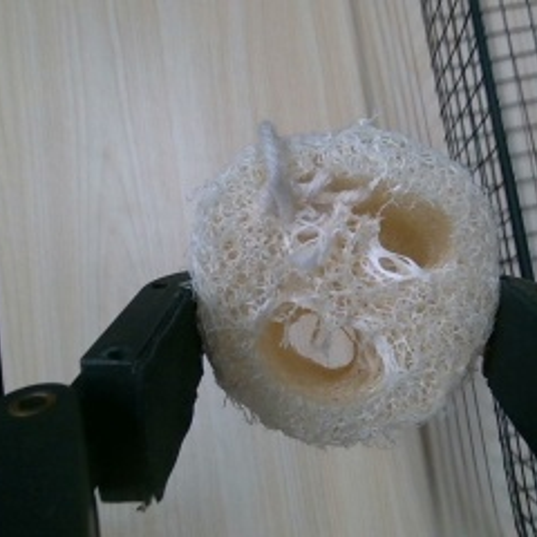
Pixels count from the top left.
> In the real world, how wide is the loofah? Reply in plain English.
Close to 4.8 centimetres.
> How far is the loofah from me, looking through this camera? Reply in plain English.
It's roughly 7.4 centimetres from the lens.
